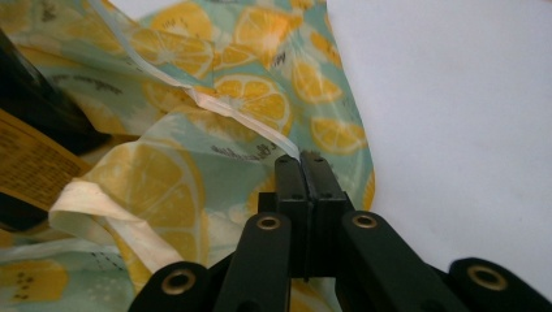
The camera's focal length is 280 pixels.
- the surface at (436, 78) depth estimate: 19.2 cm
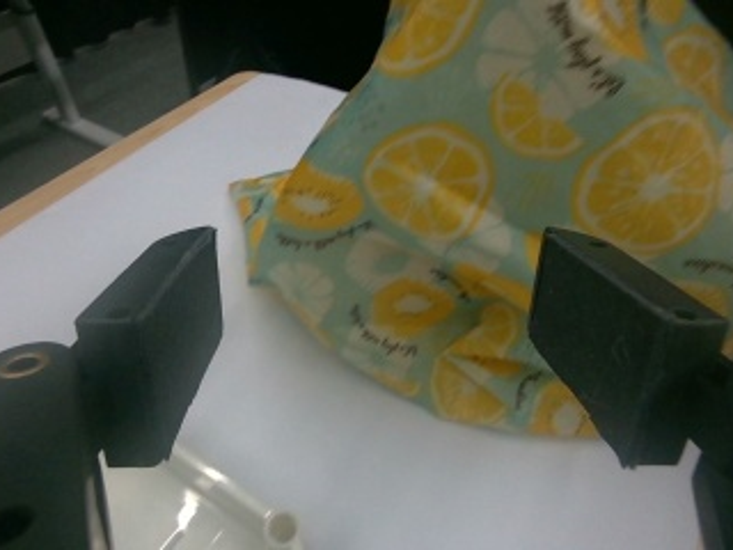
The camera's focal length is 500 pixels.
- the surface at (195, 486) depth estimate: 25.4 cm
